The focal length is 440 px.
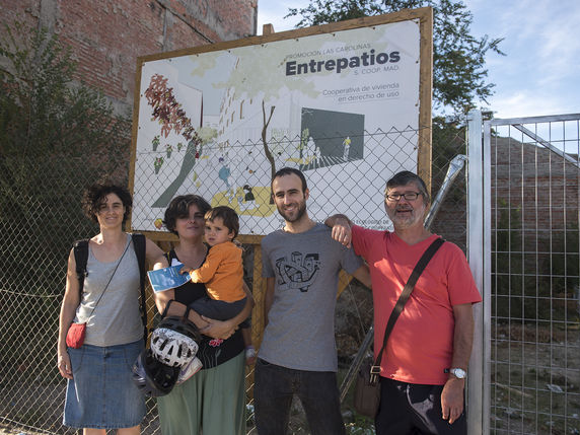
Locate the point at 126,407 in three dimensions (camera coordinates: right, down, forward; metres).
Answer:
(-0.98, 1.13, 2.59)

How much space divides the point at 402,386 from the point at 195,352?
101 cm

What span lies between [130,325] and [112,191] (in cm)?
83

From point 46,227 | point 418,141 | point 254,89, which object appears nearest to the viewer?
point 418,141

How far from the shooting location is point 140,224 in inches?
168

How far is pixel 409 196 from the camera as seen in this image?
85.8 inches

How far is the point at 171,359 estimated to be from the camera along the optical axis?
7.03 ft

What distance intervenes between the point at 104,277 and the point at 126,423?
0.88m

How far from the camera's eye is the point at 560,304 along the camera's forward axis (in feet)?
29.9

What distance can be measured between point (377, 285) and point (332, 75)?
6.80 ft

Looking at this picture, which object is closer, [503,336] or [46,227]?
[46,227]

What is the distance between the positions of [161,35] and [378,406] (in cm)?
1091

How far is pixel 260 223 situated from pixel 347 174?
86 centimetres

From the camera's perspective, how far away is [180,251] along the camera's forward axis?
2557mm

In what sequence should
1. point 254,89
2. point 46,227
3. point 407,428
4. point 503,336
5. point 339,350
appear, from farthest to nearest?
point 503,336 → point 339,350 → point 46,227 → point 254,89 → point 407,428

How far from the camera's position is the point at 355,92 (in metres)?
3.54

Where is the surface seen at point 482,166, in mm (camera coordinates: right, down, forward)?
(1060, -280, 2462)

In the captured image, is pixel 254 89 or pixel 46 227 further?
pixel 46 227

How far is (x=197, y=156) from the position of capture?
13.5 ft

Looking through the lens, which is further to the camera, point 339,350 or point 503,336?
point 503,336

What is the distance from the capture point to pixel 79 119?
5818mm

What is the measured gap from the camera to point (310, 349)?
2.22m

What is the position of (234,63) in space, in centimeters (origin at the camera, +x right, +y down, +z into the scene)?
(-52, -144, 409)
